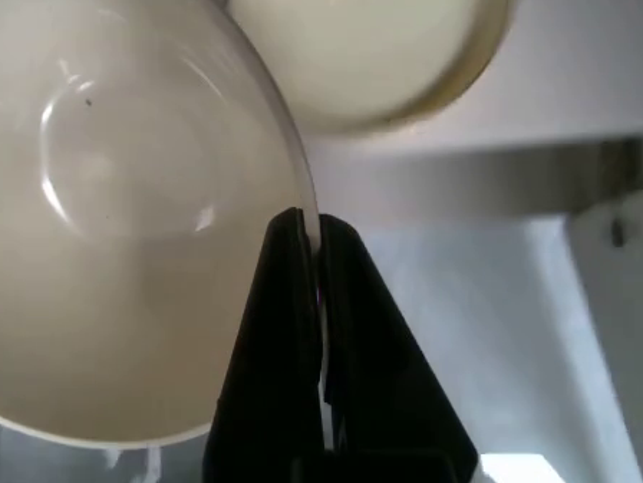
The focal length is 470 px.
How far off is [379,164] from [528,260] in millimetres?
258

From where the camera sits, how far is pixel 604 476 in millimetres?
629

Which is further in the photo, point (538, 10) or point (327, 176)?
point (327, 176)

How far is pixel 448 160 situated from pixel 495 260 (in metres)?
0.181

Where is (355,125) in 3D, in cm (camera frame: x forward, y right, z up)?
(29.2, 2.0, 7.1)

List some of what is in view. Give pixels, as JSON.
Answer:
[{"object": "bowl", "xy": [49, 199]}]

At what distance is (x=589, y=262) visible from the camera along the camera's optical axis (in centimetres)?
53.2

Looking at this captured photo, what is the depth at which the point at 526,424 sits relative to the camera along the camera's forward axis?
2.126 feet

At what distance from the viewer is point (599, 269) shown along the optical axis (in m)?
0.512

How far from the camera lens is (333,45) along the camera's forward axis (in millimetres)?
298

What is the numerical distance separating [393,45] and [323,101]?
0.178ft

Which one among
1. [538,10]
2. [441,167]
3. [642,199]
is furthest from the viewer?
[441,167]

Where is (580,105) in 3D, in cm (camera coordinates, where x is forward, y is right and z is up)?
(27.8, 14.4, 7.6)

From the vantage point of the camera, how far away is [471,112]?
0.931 feet

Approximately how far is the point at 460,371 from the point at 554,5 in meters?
0.501

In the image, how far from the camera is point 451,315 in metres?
0.677

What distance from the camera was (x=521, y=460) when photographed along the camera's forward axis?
2.110 feet

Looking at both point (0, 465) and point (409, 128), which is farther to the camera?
point (0, 465)
